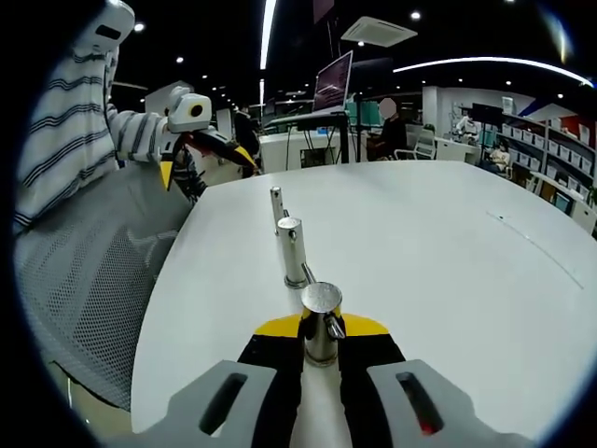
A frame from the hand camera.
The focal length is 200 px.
Distance, the point at (218,221) to the point at (303,173)? Answer in mm.
Measured point to point, the point at (218,221) and the point at (303,173) are 314 mm apart.
Depth reading at the point at (190,206)? Answer in mm.
The estimated depth of the point at (190,206) from the camera is 399 mm.
Distance of the point at (458,194) relative to the point at (340,186)? Answer in mm.
From the point at (340,186) to the point at (458,194) it is 292 mm.
Distance of the point at (433,207) from the lens? Answer in mm.
The scene depth at the point at (433,207) is 316 mm.
